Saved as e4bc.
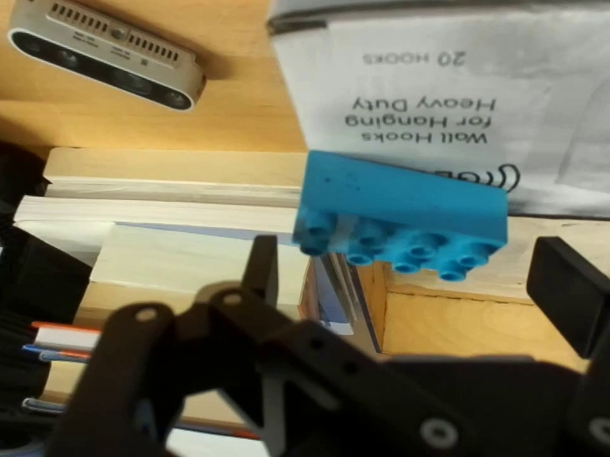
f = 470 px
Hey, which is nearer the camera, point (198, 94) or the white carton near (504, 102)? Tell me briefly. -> Pretty sure it's the white carton near (504, 102).
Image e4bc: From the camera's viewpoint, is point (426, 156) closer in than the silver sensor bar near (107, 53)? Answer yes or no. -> yes
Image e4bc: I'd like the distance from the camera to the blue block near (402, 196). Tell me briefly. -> Approximately 14.3 cm.
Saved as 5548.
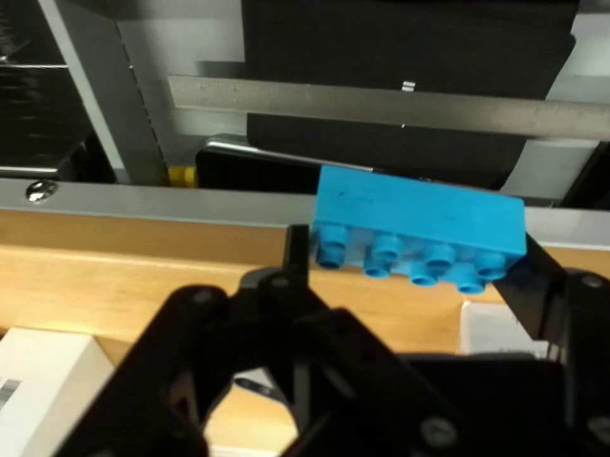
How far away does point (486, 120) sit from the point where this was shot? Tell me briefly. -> It's roughly 30.1 cm from the lens.
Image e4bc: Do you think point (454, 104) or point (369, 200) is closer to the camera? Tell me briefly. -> Point (454, 104) is nearer.
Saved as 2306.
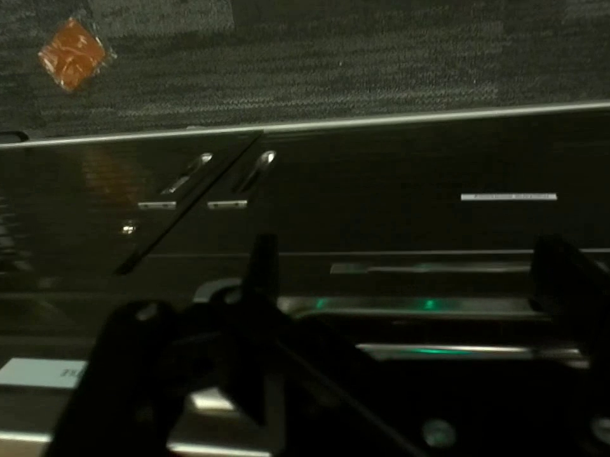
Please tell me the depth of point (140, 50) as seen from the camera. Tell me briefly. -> 106.5 cm.
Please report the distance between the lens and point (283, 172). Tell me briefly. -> The camera is 65.2 cm from point (283, 172).
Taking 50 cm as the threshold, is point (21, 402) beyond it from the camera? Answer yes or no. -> no
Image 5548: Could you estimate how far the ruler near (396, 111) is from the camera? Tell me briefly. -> It's 31.3 cm away.
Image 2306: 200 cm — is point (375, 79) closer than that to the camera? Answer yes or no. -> yes
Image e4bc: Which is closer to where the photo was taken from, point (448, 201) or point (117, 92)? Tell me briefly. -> Point (448, 201), I think.
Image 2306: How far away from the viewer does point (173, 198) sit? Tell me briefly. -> 60.7 cm, roughly.
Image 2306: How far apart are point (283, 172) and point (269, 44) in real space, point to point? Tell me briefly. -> Just about 46.3 cm.
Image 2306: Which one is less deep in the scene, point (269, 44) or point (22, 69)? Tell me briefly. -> That would be point (269, 44).
